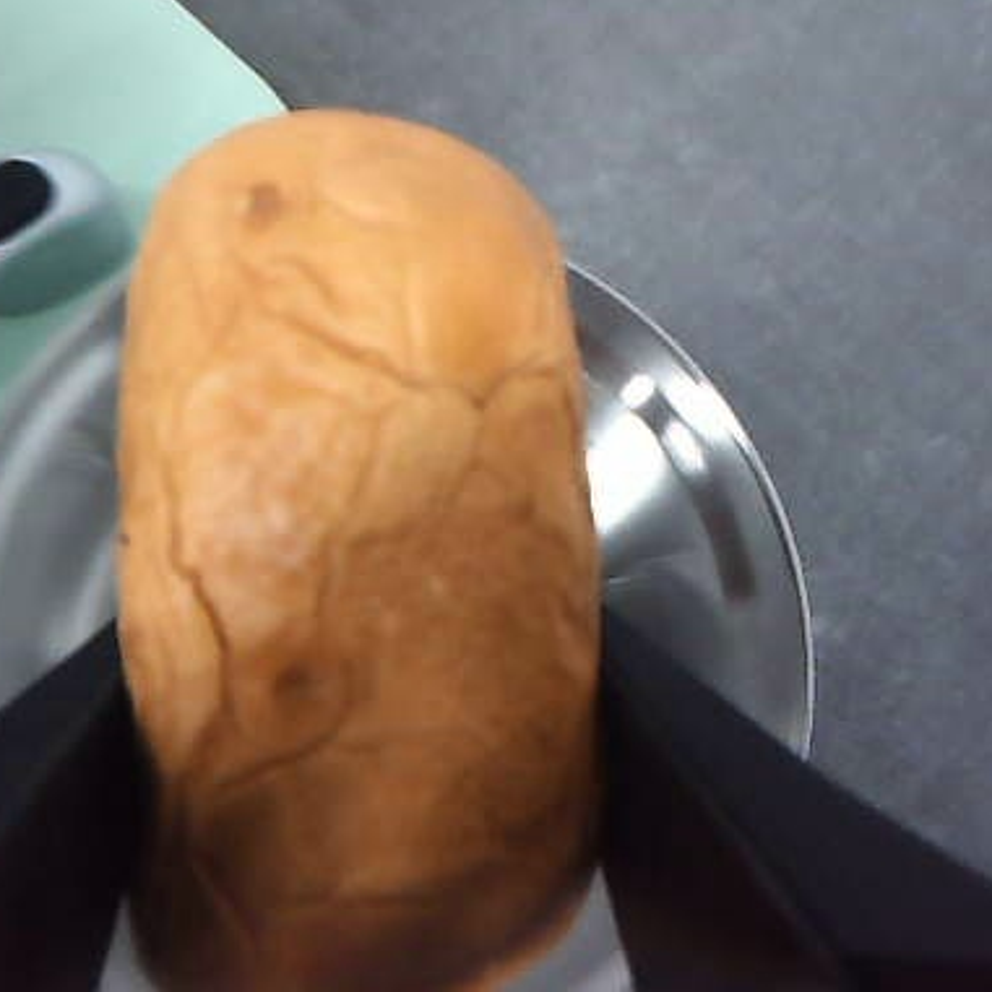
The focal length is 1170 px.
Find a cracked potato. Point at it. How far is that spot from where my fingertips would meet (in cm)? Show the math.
Where the fingertips would meet: at (368, 645), depth ≈ 12.3 cm
Cracked potato: at (358, 537), depth ≈ 10.1 cm
Ahead = object depth - fingertip depth = 10.1 - 12.3 = -2.2 cm
Right of the fingertips ≈ -0.1 cm
Down from the fingertips ≈ -1.5 cm
Total distance = sqrt(ahead^2 + right^2 + down^2) = sqrt((-2.2)^2 + (-0.1)^2 + (-1.5)^2) = 2.7 cm
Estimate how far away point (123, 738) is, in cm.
10.1
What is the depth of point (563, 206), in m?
0.410
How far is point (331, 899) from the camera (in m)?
0.098
